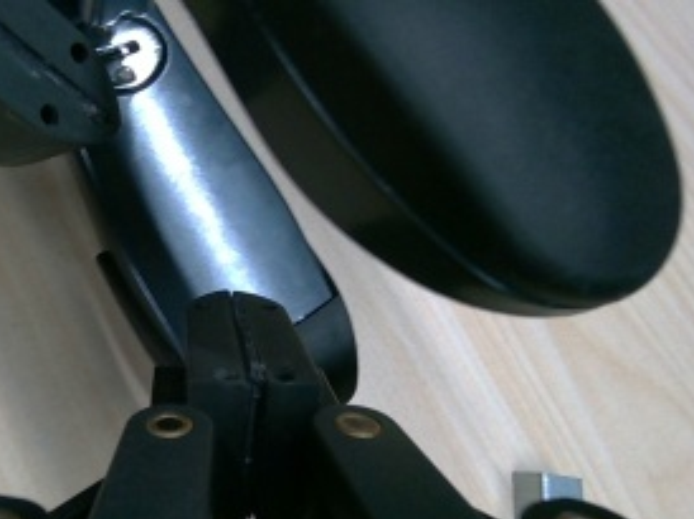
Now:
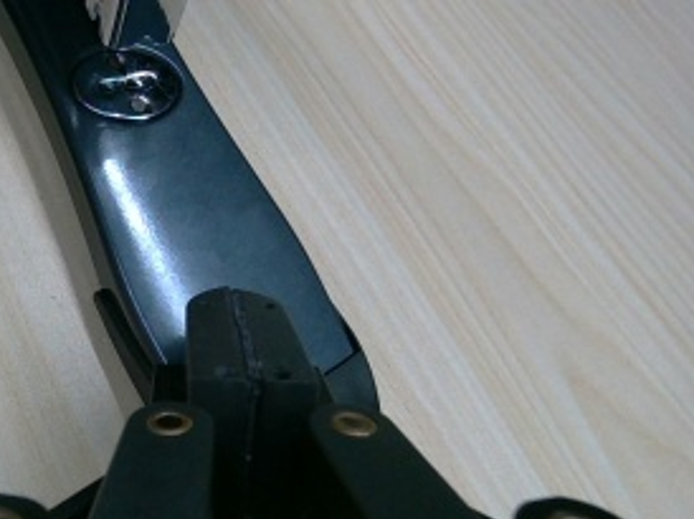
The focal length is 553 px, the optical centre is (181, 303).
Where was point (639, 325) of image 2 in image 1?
hidden
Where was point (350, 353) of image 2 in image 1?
[328, 298]
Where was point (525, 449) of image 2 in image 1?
[489, 376]
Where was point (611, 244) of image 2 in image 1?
hidden
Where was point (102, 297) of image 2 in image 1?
[104, 260]
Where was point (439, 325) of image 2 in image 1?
hidden
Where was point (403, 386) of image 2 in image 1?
[379, 323]
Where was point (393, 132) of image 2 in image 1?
hidden
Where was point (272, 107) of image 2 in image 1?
hidden
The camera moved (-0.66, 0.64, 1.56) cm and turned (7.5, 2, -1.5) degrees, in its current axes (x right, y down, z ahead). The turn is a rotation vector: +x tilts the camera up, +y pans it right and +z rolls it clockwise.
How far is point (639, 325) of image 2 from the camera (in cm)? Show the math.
In image 1: hidden, so can't triangulate
Depth by eye ≈ 17.5 cm
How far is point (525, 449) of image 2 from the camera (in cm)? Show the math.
In image 1: (489, 376)
Lens distortion: small
Corrected for the turn = (489, 376) rotated by (-7.5, -2, 1.5) degrees = (469, 457)
Parallax in x = 469 − 525 = -56 px
Pixels from centre = 469 − 181 = 288 px
Depth = (focal length × move right − pixels from centre × move ahead) / parallax = (553 × (-0.66) − 288 × 1.56) / (-56) = (-364.98 − 449.28) / (-56) = -814.26 / (-56) = 14.5 cm
